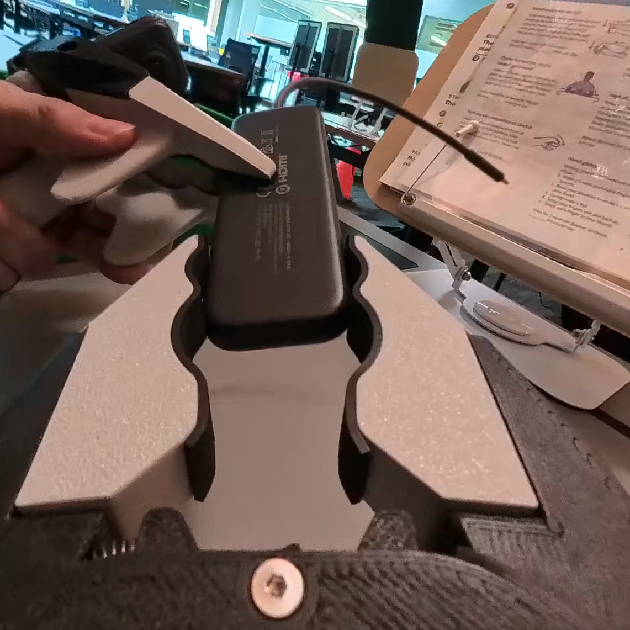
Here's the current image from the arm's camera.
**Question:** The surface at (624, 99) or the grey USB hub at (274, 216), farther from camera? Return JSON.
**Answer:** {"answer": "surface at (624, 99)"}

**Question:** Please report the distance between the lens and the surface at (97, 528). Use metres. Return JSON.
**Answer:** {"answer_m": 0.061}

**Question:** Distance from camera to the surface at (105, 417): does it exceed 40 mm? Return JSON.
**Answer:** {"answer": true}

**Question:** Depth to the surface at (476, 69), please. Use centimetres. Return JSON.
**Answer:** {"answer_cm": 41.7}

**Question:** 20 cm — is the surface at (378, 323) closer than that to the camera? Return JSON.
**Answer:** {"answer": true}

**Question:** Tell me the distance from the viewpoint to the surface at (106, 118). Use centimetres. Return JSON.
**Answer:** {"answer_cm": 16.0}

